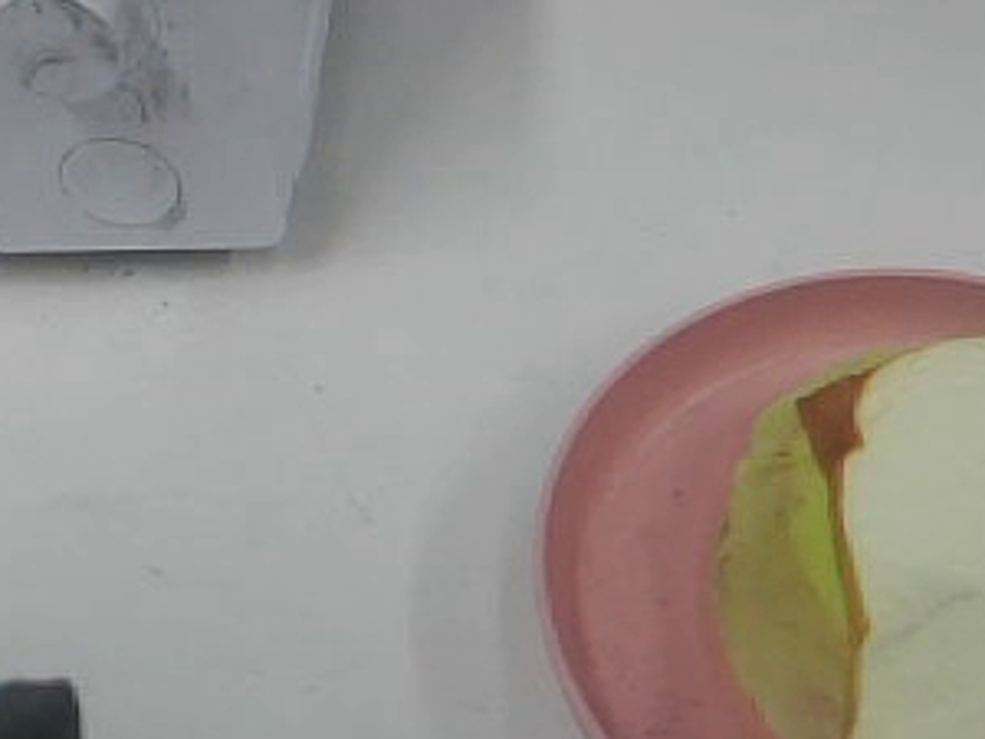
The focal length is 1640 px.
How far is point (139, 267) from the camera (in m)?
0.547
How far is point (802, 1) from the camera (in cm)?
63.6
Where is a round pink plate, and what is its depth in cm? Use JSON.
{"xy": [645, 468], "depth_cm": 47.0}
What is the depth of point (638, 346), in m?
0.517
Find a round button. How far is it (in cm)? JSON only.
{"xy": [113, 179], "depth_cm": 50.3}
